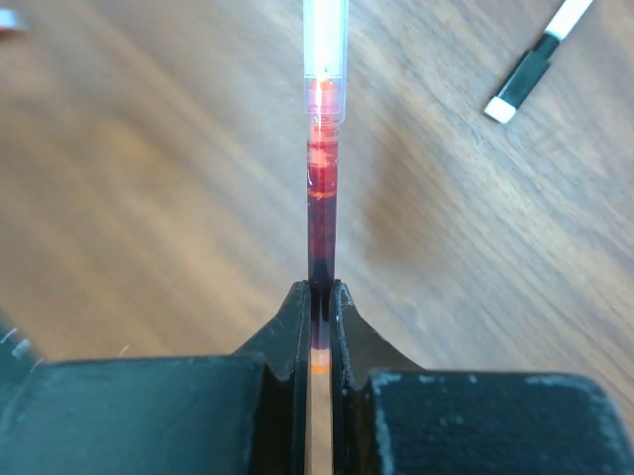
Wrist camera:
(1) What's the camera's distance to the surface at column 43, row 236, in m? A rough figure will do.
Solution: 0.27 m
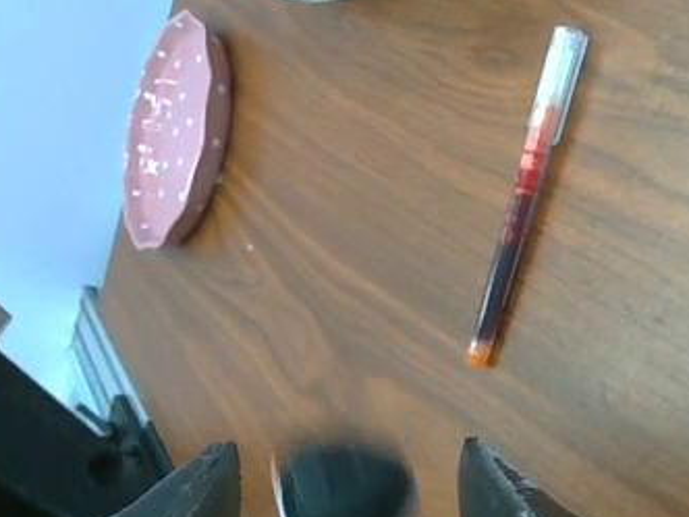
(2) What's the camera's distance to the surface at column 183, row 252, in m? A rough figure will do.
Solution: 0.68 m
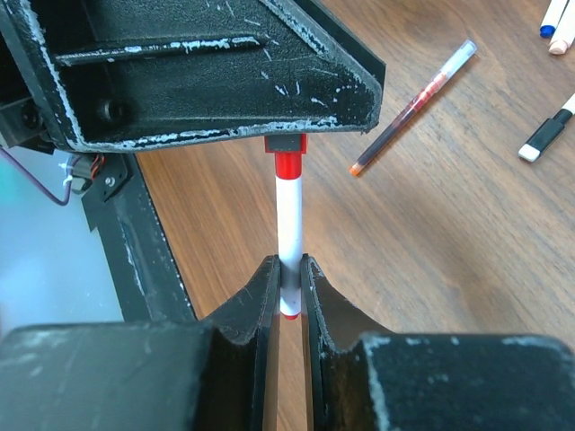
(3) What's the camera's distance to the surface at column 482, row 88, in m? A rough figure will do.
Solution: 0.28 m
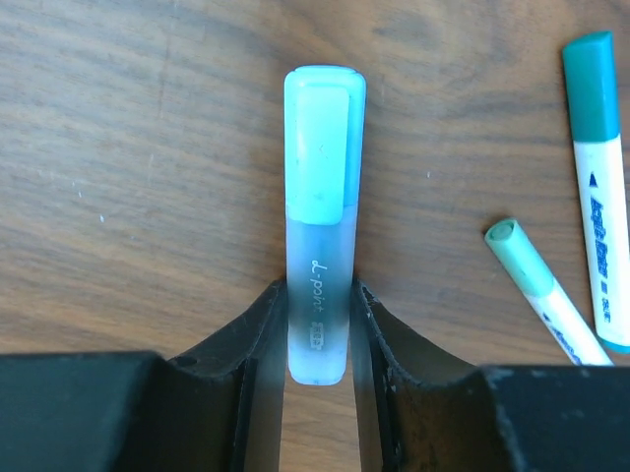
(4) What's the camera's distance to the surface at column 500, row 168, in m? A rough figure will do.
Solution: 0.13 m
